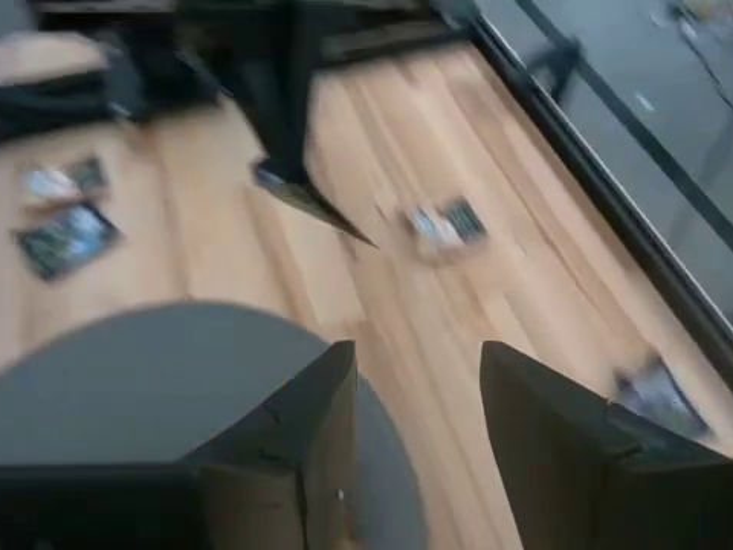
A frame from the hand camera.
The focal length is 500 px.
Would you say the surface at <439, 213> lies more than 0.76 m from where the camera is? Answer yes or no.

No.

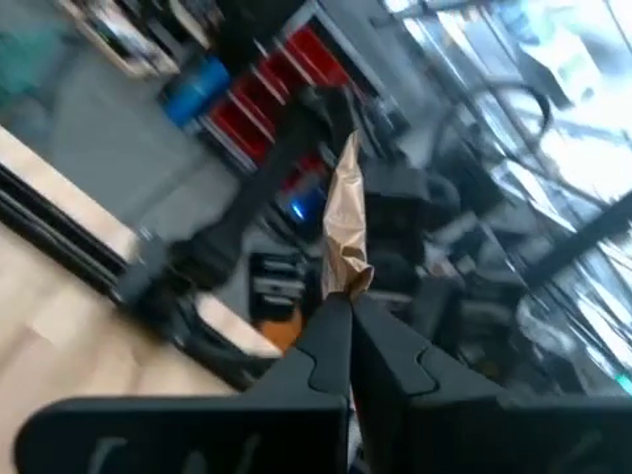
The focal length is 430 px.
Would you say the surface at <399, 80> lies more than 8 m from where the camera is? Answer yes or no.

No.

